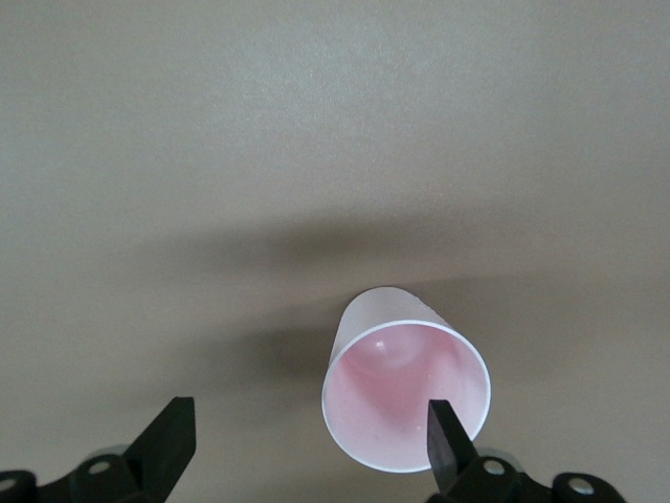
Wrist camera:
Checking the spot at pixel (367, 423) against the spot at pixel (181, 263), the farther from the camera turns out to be the spot at pixel (181, 263).
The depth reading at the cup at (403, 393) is twenty-three centimetres.
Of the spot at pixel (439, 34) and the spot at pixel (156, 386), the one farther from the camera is the spot at pixel (156, 386).
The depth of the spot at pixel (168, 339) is twenty-six centimetres.
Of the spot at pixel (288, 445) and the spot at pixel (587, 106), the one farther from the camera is the spot at pixel (288, 445).
